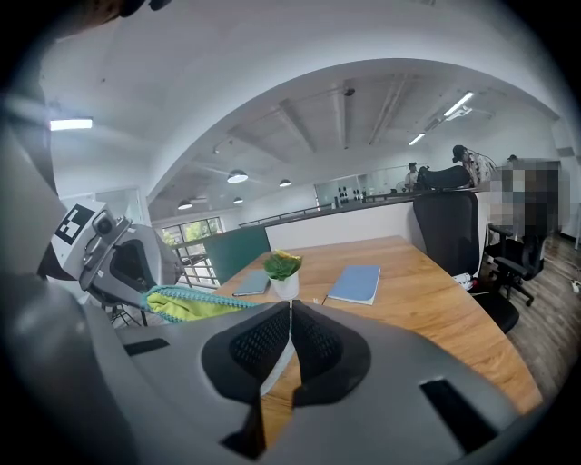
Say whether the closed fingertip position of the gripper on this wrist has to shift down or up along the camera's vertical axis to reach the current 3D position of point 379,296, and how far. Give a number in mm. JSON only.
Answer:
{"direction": "down", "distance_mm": 139}

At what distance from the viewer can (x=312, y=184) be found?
5.331 meters

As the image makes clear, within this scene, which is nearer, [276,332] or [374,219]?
[276,332]

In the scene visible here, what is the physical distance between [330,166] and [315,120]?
6.912 feet

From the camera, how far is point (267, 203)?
593.2 cm

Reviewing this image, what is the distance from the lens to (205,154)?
3.138 m

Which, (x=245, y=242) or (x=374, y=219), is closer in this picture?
(x=374, y=219)

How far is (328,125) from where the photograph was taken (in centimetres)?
360.0

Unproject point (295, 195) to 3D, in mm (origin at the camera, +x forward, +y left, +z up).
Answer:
(5601, -155, 1576)

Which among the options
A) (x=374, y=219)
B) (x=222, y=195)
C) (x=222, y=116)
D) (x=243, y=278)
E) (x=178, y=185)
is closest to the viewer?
(x=243, y=278)

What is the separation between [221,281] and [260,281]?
93.5 centimetres

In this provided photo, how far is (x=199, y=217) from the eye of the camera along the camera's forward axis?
15.844ft

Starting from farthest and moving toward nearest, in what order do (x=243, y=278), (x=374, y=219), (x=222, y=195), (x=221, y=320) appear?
(x=222, y=195) → (x=374, y=219) → (x=243, y=278) → (x=221, y=320)

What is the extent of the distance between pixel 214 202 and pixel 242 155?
2176 millimetres

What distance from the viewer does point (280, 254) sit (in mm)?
469

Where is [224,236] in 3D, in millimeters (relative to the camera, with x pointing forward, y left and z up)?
(1201, 624, -30)

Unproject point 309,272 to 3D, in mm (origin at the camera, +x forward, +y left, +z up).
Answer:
(632, -82, -183)

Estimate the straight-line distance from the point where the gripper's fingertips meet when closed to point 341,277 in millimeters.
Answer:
466

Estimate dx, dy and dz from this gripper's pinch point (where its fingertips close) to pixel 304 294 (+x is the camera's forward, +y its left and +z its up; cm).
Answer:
(36.3, -5.3, -16.8)

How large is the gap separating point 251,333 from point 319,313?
4.6 cm

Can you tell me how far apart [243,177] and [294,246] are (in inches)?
107.44

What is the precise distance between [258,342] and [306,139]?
5299 mm

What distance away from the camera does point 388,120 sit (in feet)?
9.597

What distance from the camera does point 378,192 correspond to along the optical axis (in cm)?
480.3

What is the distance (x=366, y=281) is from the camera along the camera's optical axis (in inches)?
17.10

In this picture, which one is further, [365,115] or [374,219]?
[365,115]

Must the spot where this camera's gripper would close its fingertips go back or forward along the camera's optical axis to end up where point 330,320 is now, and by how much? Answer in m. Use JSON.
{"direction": "back", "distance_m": 0.031}
